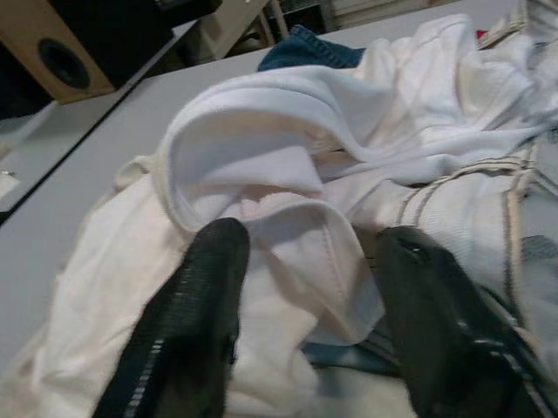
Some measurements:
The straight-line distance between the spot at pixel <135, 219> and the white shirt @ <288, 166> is 4.1 inches.
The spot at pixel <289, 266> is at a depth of 4.4 inches.
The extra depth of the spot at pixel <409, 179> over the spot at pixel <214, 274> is 3.0 inches.
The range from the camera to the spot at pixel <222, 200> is 4.6 inches.
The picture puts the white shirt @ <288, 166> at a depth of 4.8 inches.
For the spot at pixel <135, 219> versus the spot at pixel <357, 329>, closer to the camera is the spot at pixel <357, 329>.
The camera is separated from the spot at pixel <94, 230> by 8.1 inches.
